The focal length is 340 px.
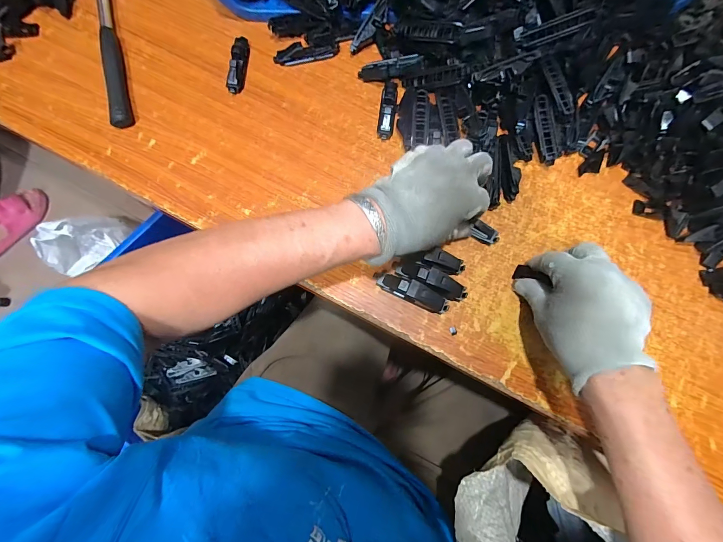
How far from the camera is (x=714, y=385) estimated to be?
1.124 feet

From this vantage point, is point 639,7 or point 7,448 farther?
point 639,7

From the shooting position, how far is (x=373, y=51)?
0.440 m

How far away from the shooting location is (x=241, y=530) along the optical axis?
21.3 cm

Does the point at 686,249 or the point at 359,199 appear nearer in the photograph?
the point at 359,199

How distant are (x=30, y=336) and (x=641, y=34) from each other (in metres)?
0.678

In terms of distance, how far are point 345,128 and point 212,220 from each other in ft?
0.625

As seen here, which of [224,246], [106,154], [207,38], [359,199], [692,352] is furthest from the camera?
[207,38]

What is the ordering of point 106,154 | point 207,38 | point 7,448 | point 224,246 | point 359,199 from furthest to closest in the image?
point 207,38, point 106,154, point 359,199, point 224,246, point 7,448

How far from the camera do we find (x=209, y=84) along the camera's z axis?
423 mm

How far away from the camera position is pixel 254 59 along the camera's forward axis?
16.97 inches

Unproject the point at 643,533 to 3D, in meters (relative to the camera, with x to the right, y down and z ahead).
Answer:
(0.199, 0.186, 0.238)

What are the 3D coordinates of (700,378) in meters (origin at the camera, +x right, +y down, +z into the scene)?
(0.346, 0.110, 0.344)

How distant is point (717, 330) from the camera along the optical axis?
35.5cm

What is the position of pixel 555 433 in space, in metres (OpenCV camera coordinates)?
(0.220, 0.184, 0.381)

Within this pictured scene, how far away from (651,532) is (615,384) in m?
0.099

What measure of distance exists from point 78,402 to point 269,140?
322 millimetres

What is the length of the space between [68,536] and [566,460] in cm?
39.8

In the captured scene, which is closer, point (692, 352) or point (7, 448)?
point (7, 448)

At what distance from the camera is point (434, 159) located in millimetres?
307

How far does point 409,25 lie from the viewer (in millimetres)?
411

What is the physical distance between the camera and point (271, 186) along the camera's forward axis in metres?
0.388

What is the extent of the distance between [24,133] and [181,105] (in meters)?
0.180
